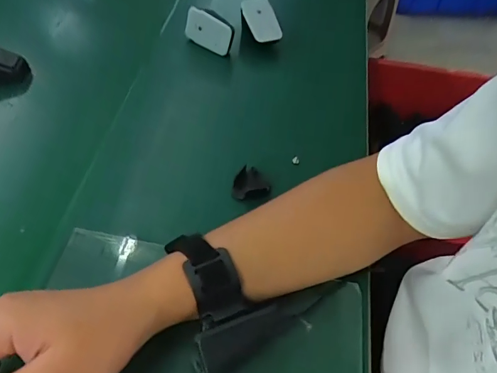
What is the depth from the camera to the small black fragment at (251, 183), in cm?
42.7
